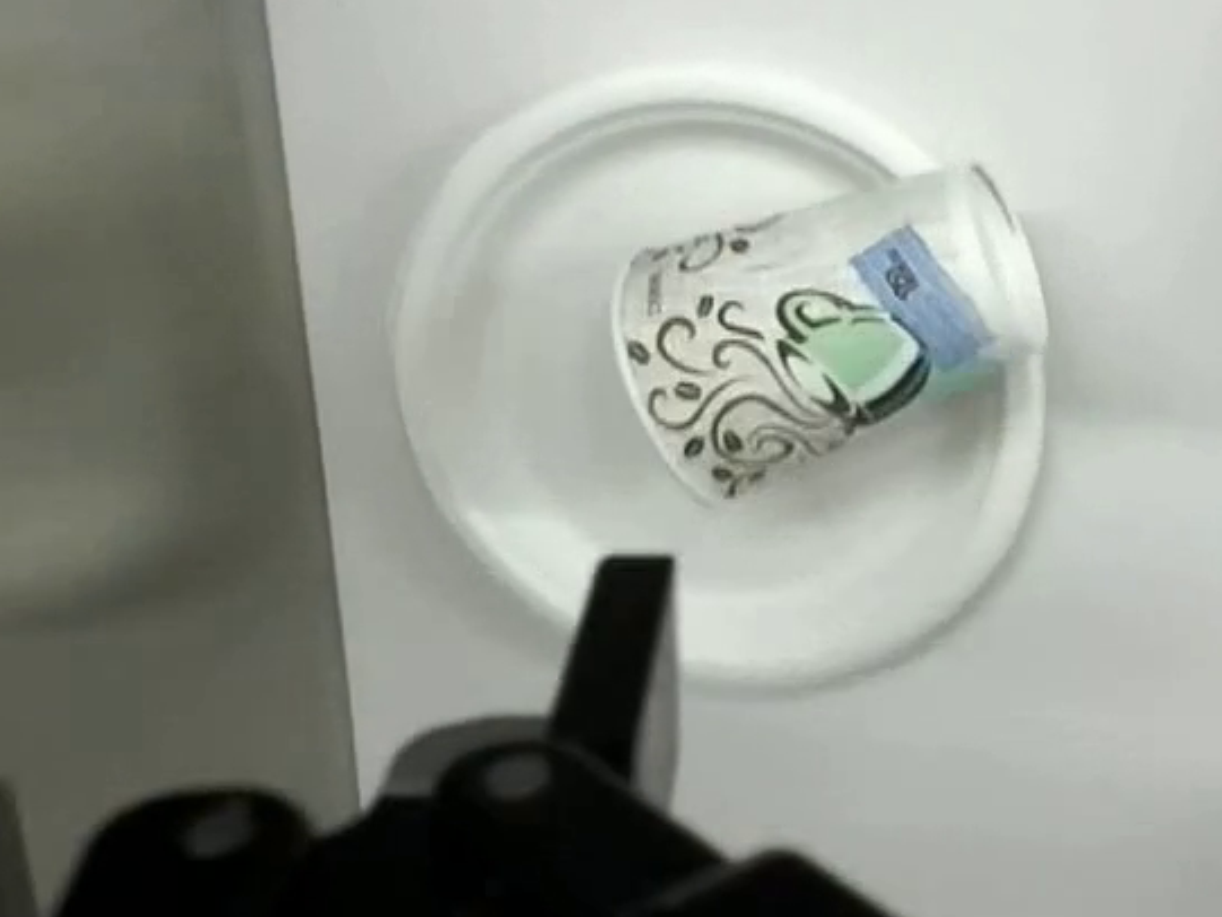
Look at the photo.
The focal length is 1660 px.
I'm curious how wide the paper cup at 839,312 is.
0.077 metres
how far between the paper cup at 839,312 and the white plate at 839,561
0.114 metres
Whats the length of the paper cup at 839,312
0.136 metres
